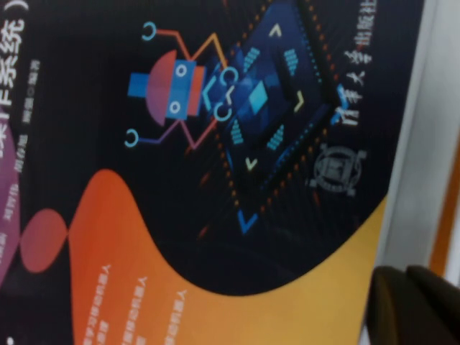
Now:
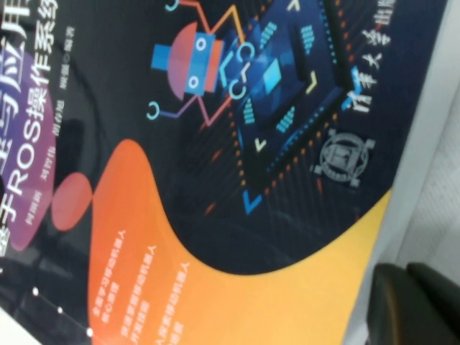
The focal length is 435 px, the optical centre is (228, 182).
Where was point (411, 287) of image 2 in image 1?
on the gripper
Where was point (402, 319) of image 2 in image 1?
on the gripper
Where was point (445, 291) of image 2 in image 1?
on the gripper
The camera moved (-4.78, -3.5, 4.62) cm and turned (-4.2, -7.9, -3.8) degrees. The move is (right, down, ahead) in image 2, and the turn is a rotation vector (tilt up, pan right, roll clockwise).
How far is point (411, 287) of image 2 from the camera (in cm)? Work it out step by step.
In image 1: it moves with the camera, so can't triangulate
Depth ≈ 10.1 cm
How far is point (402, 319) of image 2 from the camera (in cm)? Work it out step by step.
In image 1: it moves with the camera, so can't triangulate
Depth ≈ 8.9 cm
